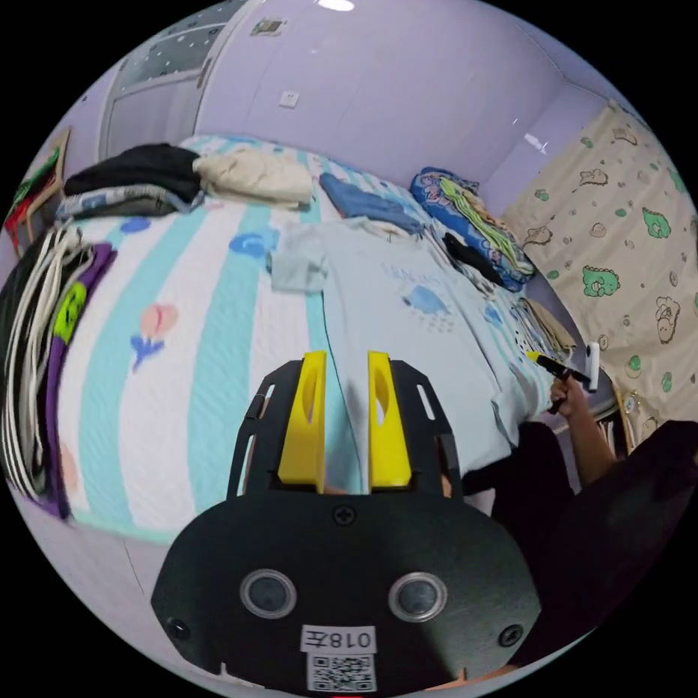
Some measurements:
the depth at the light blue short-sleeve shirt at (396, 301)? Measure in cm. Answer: 48.8 cm
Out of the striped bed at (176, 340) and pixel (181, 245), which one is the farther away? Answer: Pixel (181, 245)
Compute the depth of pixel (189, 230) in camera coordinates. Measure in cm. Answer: 33.2 cm
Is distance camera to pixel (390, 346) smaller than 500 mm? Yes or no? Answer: Yes
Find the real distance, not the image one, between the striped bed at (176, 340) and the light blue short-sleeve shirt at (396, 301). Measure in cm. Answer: 44.5 cm
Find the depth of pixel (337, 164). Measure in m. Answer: 1.113 m
